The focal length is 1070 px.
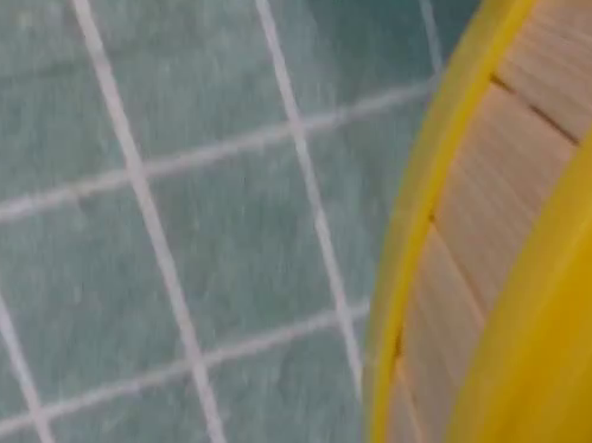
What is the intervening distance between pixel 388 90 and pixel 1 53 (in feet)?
0.29

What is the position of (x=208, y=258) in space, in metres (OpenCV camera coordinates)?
(-0.022, 0.009, 0.271)

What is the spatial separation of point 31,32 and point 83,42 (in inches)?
0.44

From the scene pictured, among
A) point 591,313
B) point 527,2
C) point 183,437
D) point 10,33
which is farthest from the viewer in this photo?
point 183,437

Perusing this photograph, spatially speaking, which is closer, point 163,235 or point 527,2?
point 527,2

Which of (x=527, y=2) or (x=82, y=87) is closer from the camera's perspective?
(x=527, y=2)

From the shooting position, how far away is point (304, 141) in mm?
270

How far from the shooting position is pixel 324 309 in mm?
279

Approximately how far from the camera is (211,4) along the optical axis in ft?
0.85

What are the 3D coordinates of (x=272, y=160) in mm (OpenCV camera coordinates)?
(-6, -15, 269)

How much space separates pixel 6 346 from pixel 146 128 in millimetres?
62

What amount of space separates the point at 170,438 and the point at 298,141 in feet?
0.27

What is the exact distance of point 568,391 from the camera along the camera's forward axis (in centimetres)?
7.4

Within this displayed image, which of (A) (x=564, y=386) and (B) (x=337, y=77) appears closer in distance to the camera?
(A) (x=564, y=386)

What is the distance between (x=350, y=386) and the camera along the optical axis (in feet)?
0.93

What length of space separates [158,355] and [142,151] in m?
0.05

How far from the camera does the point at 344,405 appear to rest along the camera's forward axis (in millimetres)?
283

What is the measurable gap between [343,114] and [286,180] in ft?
0.07

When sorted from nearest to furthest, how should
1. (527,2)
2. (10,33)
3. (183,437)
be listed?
1. (527,2)
2. (10,33)
3. (183,437)

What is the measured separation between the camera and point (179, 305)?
272 mm

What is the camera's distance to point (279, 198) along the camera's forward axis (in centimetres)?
27.1

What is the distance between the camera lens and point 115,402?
0.898ft

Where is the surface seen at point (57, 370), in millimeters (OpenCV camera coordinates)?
(-58, 37, 270)
